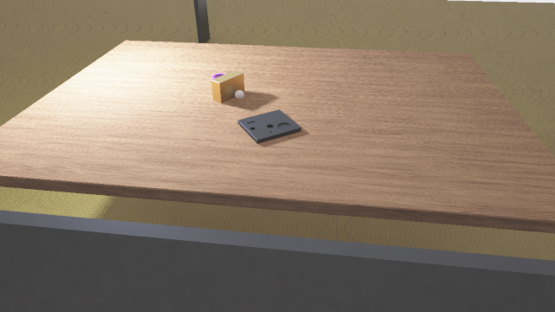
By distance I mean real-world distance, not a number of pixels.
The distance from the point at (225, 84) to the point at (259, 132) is 0.213 m.
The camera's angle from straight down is 56 deg.
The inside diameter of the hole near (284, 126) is 0.033 m.
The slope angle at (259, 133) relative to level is 0 deg.
